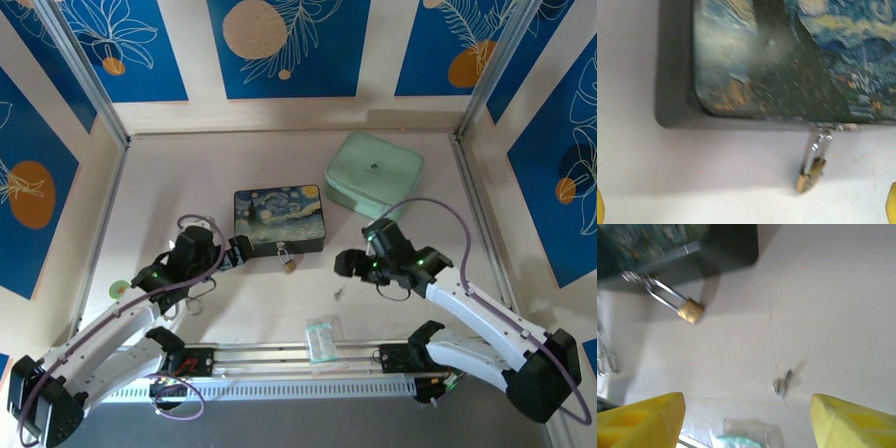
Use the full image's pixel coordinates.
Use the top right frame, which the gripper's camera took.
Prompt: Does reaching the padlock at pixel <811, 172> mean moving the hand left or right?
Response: The padlock at pixel <811, 172>? right.

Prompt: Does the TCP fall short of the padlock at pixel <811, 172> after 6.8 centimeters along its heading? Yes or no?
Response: Yes

